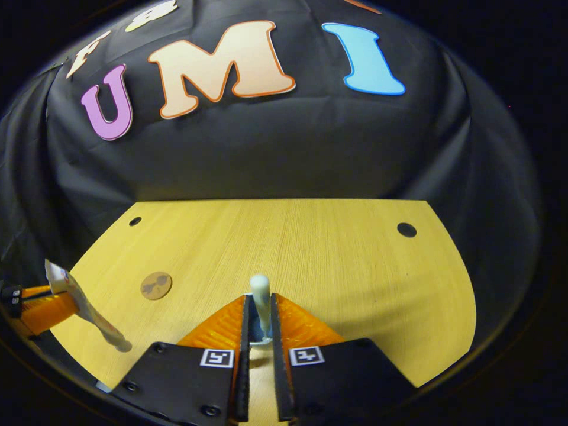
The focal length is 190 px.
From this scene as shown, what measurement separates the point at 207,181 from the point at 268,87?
1.189ft

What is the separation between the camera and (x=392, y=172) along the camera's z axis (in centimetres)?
47.4

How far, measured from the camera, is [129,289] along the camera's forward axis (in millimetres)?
296

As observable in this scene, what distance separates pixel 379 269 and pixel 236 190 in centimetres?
46.1

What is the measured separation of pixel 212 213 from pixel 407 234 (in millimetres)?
544

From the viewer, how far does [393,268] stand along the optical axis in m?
0.33

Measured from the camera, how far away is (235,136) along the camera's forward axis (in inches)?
17.62

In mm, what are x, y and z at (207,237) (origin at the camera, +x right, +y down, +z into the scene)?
(-193, 71, 450)

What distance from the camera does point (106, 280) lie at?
30.1 cm

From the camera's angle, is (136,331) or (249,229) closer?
(136,331)

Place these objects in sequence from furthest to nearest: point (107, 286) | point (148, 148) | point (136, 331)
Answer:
point (148, 148) > point (107, 286) > point (136, 331)

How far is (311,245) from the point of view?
408mm

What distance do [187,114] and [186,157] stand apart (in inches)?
5.94

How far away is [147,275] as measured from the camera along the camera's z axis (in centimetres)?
33.7

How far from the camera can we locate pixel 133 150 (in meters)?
0.43

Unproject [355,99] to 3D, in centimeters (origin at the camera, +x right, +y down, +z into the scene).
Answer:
(18.4, -30.9, 36.0)

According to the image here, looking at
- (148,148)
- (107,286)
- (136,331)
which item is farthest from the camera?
(148,148)

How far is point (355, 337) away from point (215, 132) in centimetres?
59.0

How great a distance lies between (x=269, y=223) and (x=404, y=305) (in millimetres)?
381

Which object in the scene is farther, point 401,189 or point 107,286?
point 401,189

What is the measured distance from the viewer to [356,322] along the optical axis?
245 mm

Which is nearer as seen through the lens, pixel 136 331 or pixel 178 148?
pixel 136 331

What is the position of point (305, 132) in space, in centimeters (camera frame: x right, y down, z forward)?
(5.9, -22.7, 43.2)
